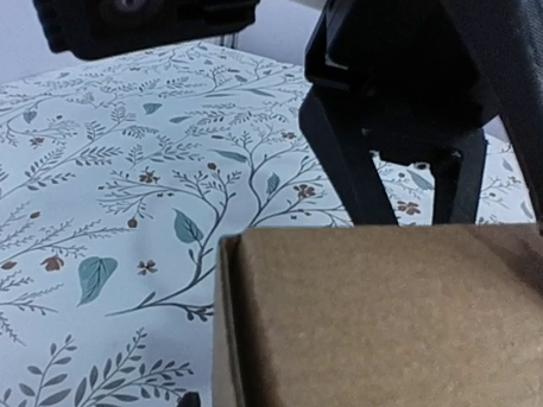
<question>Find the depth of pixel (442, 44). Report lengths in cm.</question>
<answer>Approximately 10.6 centimeters.</answer>
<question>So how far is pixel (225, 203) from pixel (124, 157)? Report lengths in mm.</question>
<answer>Around 92 millimeters.</answer>
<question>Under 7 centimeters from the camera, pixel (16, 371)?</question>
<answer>no</answer>
